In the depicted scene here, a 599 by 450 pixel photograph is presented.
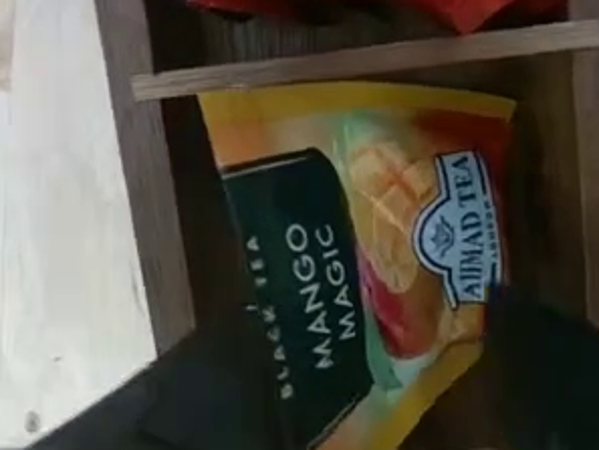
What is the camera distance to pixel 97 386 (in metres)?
0.160

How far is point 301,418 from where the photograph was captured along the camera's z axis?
0.086m

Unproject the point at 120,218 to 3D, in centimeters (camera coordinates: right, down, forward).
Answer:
(-4.1, -0.2, 15.0)

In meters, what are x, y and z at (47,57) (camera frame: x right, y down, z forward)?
(-0.056, -0.037, 0.144)

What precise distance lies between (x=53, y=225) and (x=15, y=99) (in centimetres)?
3.0

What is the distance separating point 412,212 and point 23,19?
102 millimetres

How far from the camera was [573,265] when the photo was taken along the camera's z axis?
3.91 inches

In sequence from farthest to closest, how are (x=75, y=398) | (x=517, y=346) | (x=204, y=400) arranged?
(x=75, y=398) → (x=517, y=346) → (x=204, y=400)

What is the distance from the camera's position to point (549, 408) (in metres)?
0.081

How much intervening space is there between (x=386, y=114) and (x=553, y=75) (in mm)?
26

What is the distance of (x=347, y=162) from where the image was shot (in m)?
0.089

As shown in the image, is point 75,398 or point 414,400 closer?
point 414,400

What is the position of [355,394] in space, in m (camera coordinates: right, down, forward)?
(0.008, 0.023, 0.089)

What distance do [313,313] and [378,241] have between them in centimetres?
1.3

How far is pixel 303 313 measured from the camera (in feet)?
0.283

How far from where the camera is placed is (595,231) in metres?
0.096

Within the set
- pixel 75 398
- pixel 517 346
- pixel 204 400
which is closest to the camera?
pixel 204 400

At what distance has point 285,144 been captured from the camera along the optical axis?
0.284 feet

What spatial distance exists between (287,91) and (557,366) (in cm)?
4.8

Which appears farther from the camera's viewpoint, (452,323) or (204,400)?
(452,323)

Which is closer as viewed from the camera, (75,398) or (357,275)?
(357,275)

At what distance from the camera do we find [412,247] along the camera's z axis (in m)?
0.091

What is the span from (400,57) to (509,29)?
0.015 m
